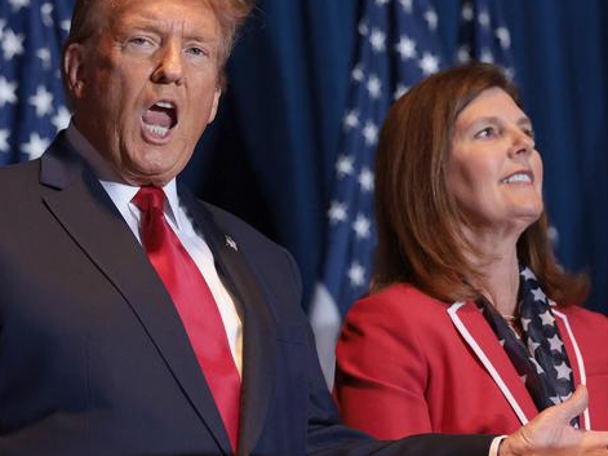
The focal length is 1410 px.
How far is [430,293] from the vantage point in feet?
9.32

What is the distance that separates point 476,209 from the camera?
9.61 ft

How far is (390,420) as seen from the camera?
8.55ft

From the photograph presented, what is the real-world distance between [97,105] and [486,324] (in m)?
0.91

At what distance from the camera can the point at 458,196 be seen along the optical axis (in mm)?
2949

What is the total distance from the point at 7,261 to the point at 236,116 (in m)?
2.67

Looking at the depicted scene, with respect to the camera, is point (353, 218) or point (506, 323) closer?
point (506, 323)

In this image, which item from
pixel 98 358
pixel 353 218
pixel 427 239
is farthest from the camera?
pixel 353 218

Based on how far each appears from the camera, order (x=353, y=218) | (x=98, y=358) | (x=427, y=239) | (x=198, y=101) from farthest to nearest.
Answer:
(x=353, y=218)
(x=427, y=239)
(x=198, y=101)
(x=98, y=358)

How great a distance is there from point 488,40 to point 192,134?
270 centimetres

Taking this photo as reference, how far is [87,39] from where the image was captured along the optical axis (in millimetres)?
2441

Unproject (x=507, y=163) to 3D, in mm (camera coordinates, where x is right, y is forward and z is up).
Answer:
(426, 2951, 135)

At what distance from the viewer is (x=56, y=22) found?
4.18 m

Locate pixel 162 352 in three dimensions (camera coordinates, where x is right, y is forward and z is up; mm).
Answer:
(-214, 2111, -187)

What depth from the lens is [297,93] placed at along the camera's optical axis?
189 inches

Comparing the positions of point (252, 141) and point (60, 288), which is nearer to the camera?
point (60, 288)

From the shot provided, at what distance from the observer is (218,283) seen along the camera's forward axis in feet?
7.75

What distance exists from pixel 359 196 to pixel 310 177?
27 centimetres

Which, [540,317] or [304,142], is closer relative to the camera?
[540,317]

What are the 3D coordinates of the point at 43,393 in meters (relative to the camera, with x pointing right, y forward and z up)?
(-0.38, 2.04, -0.24)

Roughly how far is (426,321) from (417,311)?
0.10 feet

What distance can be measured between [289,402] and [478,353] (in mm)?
543

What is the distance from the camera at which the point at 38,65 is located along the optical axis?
13.4ft
